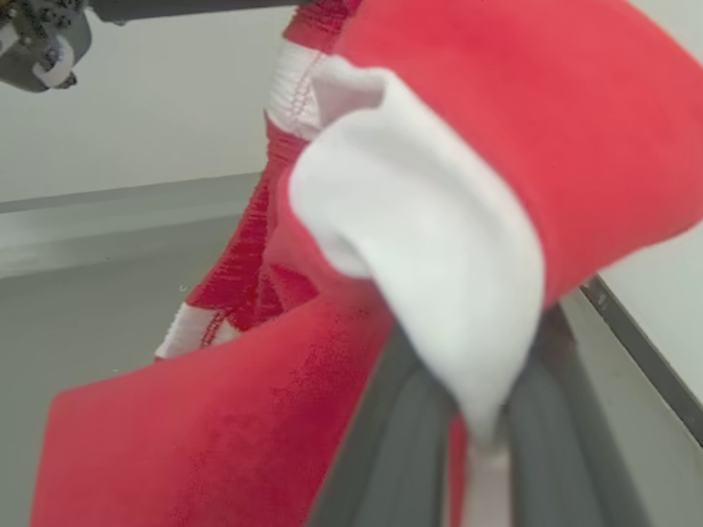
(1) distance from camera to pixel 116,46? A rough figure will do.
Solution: 75cm
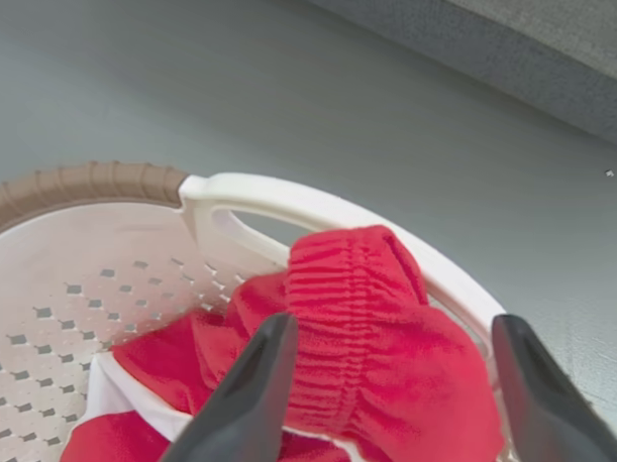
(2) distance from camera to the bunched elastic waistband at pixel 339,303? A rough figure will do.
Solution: 13cm
